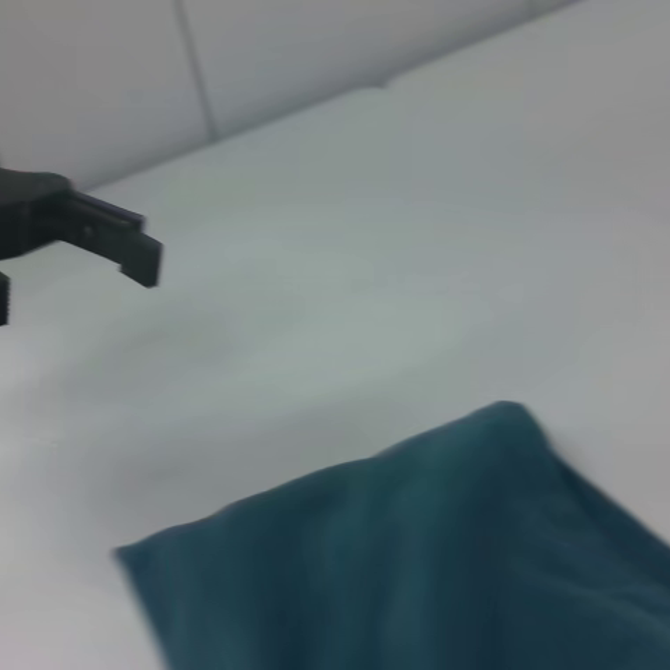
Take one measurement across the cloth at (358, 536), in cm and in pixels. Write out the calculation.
Actual span ≈ 23.2 cm
Opposite edges: (154, 536), (653, 536)
Span in the image = 653 − 154 = 499 px
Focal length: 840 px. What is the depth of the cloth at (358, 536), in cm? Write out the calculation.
Depth = focal length × actual span / span in the image = 840 × 23.2 / 499 = 39.1 cm
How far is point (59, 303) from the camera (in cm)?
65.5
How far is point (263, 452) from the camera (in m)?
0.47
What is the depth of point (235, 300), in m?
0.60
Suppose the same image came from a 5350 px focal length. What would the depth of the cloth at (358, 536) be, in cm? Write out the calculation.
Depth = focal length × actual span / span in the image = 5350 × 23.2 / 499 = 248.7 cm
